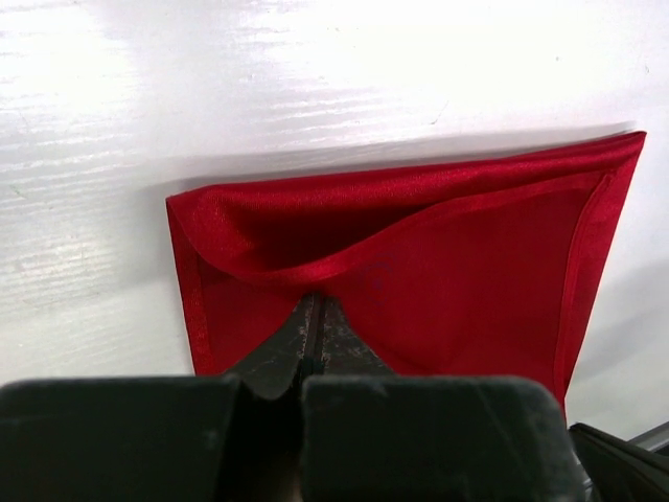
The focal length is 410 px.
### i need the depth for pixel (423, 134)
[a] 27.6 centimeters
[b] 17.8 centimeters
b

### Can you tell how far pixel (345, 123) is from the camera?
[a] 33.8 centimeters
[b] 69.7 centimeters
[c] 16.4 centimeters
c

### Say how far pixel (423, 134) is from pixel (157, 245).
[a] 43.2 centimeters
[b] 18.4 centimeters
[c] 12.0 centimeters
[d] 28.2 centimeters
c

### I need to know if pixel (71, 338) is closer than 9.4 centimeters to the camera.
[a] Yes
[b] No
b

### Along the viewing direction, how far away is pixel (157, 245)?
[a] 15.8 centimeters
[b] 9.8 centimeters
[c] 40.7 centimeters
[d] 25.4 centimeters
a

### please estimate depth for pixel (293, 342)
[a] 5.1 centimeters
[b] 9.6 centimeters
b

